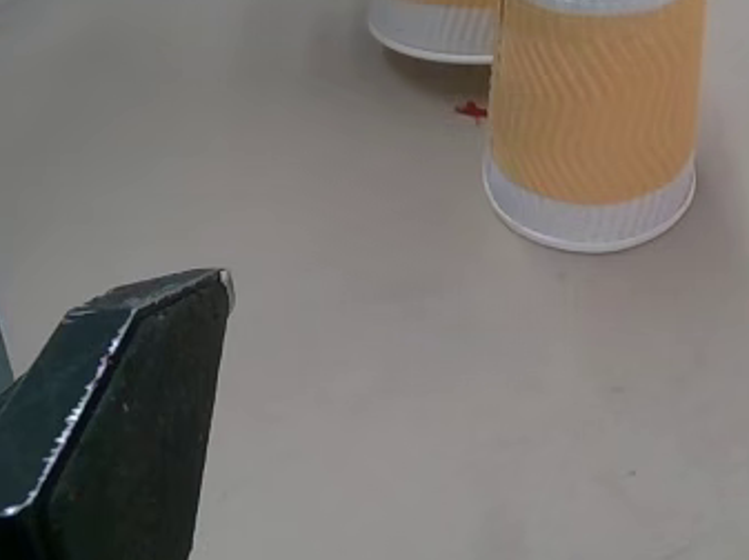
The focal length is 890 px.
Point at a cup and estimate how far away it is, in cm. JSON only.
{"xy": [590, 158], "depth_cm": 24.2}
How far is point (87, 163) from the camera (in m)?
0.313
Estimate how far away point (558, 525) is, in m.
0.217
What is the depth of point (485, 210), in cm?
28.4
